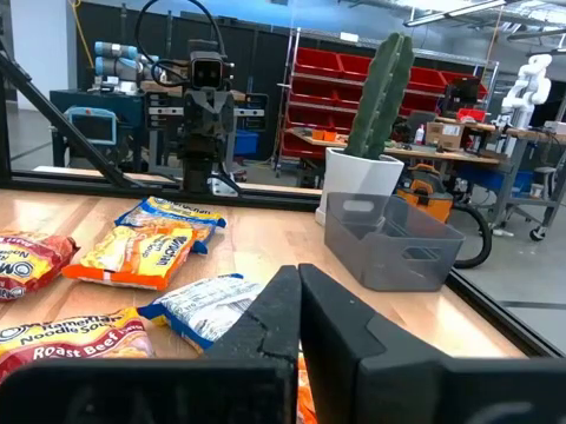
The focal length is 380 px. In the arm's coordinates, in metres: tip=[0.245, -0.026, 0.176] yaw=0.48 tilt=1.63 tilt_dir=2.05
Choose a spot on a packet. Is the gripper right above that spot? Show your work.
Packet: at (0, 264)
Going straight down, the gripper lands: below the image
Error right in the image ≈ -0.257 m
Error up in the image ≈ 0.254 m
Image right, in the arm's axes = (cos(yaw), sin(yaw)) = (cos(0.48), sin(0.48)) = (0.887, 0.462)
Image up, in the arm's axes = (-sin(yaw), cos(yaw)) = (-0.462, 0.887)
Move = error right · image right + error up · image up = -0.257 · (0.887, 0.462) + 0.254 · (-0.462, 0.887) = (-0.345, 0.107) m
New position = tip + move = (0.245, -0.026) + (-0.345, 0.107) = (-0.100, 0.081) m
Distance to move = √((-0.345)² + 0.107²) = 0.361 m
Lined up (within 0.02 m)? 0.361 ≥ 0.02, so no
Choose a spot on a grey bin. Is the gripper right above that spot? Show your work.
Grey bin: at (395, 247)
Going straight down, the gripper lands: below the image
Error right in the image ≈ 0.176 m
Error up in the image ≈ 0.341 m
Image right, in the arm's axes = (cos(yaw), sin(yaw)) = (cos(0.48), sin(0.48)) = (0.887, 0.462)
Image up, in the arm's axes = (-sin(yaw), cos(yaw)) = (-0.462, 0.887)
Move = error right · image right + error up · image up = 0.176 · (0.887, 0.462) + 0.341 · (-0.462, 0.887) = (-0.001, 0.384) m
New position = tip + move = (0.245, -0.026) + (-0.001, 0.384) = (0.244, 0.358) m
Distance to move = √((-0.001)² + 0.384²) = 0.384 m
Lined up (within 0.02 m)? 0.384 ≥ 0.02, so no
